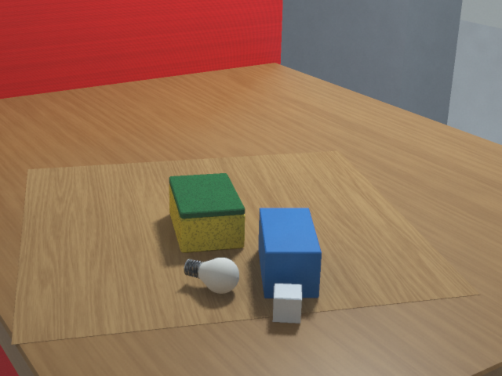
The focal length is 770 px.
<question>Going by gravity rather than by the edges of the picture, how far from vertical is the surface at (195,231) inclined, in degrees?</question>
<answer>0</answer>
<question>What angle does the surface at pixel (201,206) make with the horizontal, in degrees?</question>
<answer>0</answer>
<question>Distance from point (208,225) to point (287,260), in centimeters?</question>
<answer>10</answer>
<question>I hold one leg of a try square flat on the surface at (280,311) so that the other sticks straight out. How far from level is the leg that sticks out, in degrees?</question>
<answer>0</answer>
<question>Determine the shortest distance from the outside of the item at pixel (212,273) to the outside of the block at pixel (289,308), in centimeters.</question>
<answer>3</answer>
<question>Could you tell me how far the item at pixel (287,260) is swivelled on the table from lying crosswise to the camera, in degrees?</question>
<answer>87</answer>
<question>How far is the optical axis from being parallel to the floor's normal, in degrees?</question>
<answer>68</answer>
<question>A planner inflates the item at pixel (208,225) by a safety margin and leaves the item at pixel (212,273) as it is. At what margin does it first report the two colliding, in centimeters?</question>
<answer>4</answer>
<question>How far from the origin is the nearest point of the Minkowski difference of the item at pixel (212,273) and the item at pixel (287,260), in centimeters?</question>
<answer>2</answer>
